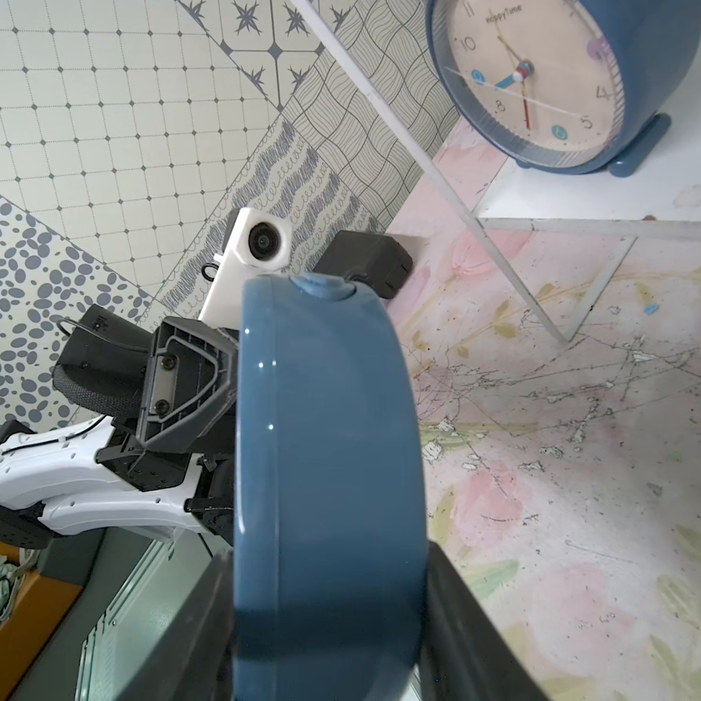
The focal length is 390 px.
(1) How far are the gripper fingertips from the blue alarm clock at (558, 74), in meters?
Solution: About 0.223 meters
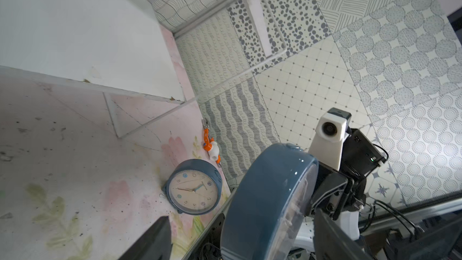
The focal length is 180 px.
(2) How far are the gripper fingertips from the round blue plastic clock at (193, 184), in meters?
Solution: About 0.348 meters
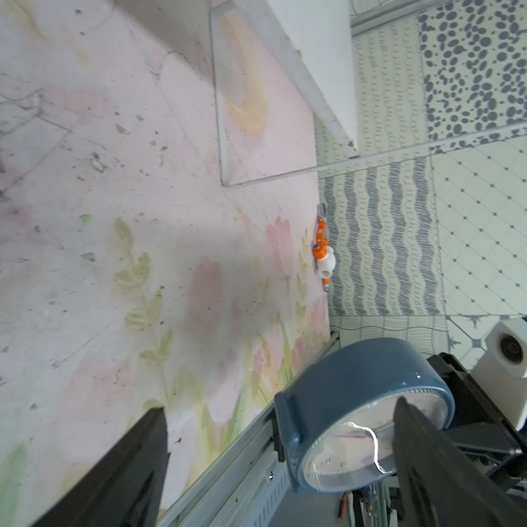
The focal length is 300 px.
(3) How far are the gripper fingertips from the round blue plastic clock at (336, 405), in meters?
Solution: About 0.095 meters
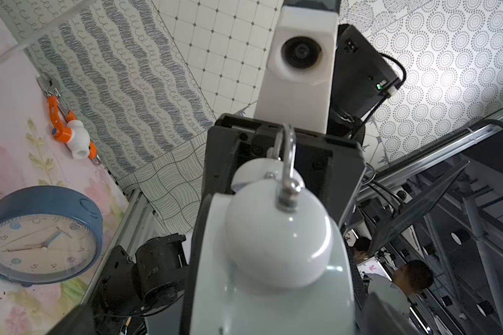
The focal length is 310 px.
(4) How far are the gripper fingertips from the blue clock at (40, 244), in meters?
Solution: About 0.348 meters
